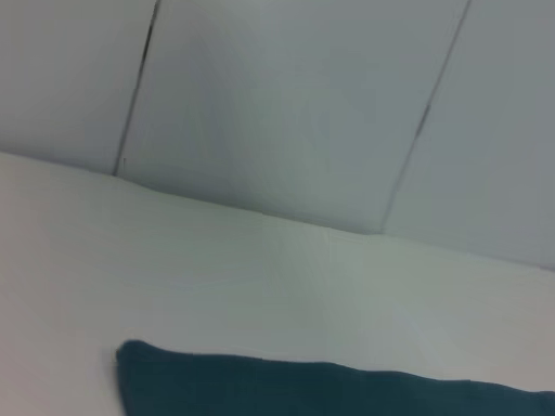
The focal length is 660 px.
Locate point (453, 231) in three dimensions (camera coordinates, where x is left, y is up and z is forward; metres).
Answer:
(-0.272, -0.036, 1.034)

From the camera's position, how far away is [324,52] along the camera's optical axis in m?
0.88

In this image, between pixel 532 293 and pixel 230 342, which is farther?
pixel 532 293

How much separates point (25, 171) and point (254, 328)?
36.1cm

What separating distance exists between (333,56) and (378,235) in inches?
10.75

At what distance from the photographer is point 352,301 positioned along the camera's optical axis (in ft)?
2.29

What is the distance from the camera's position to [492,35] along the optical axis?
3.079ft

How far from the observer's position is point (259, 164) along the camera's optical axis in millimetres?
912

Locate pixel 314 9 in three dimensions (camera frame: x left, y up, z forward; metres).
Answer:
(-0.048, 0.256, 0.859)

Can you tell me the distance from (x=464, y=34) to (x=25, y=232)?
64.3 centimetres

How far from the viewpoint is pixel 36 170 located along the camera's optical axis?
0.77 metres

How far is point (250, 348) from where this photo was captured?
1.729 feet

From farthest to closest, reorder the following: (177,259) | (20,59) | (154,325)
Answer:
(20,59) → (177,259) → (154,325)

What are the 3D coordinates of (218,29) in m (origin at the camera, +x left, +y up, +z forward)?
(0.075, 0.225, 0.835)

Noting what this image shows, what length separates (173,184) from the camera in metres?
0.89

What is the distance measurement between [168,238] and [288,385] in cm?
26.0

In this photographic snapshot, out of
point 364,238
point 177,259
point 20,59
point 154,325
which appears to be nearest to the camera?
point 154,325

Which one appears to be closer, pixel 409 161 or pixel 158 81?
pixel 158 81

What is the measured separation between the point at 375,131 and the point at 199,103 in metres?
0.26

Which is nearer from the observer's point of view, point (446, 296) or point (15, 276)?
point (15, 276)

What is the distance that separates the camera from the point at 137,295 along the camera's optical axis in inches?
21.69

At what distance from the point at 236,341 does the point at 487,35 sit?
0.62m

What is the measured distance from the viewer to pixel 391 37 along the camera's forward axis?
0.90m
